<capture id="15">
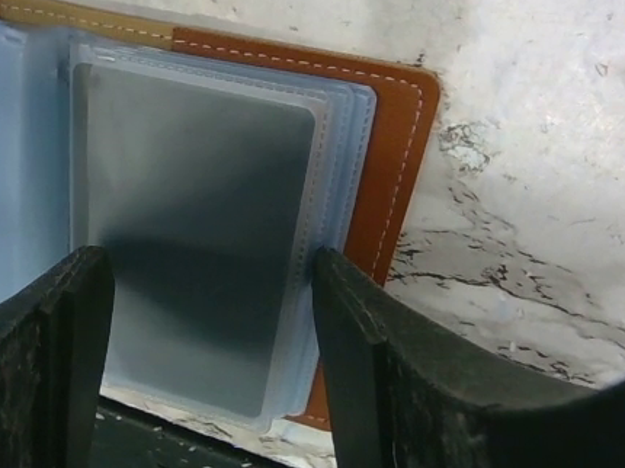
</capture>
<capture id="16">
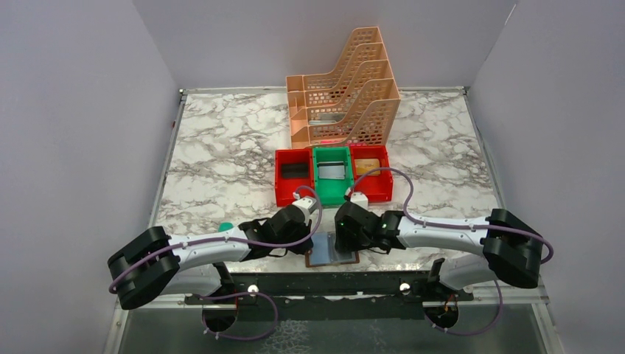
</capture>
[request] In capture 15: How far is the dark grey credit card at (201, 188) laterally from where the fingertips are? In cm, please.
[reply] Left 0.2 cm
